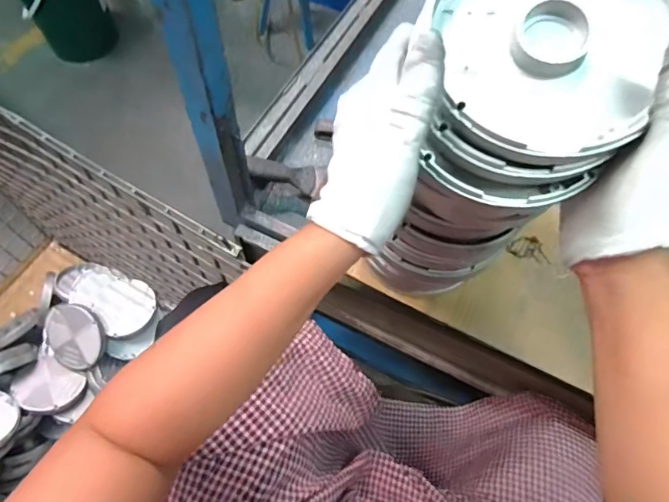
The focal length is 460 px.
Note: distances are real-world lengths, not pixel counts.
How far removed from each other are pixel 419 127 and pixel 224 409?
21.8 cm

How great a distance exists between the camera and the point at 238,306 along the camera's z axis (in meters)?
0.288

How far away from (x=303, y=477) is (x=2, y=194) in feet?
3.464

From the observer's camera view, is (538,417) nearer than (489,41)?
No

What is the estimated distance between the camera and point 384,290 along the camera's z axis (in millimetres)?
512

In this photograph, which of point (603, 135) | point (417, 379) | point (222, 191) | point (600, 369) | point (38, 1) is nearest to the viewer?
point (603, 135)

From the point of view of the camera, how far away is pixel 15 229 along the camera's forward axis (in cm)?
114.7

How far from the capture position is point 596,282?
280 millimetres

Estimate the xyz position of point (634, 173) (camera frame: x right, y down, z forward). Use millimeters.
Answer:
(156, -40, 245)

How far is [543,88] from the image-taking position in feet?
0.879

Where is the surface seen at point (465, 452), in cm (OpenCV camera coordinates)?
(18.5, 28.6, 66.0)

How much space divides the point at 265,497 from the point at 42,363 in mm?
801

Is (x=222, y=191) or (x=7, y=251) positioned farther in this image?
(x=7, y=251)

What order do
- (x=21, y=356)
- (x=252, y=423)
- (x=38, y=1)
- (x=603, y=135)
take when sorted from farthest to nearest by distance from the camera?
(x=38, y=1), (x=21, y=356), (x=252, y=423), (x=603, y=135)

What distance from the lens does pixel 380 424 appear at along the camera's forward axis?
73.2 centimetres

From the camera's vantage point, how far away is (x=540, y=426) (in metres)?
0.617

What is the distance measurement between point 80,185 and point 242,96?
4.391ft

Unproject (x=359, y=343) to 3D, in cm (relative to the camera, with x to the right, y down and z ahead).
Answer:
(6.5, 24.0, 118.9)

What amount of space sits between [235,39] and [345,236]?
1.878 meters

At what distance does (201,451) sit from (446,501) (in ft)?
0.949

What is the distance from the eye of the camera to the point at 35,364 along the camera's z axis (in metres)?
0.957

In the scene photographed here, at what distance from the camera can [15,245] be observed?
1166 mm

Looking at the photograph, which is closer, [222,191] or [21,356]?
[222,191]
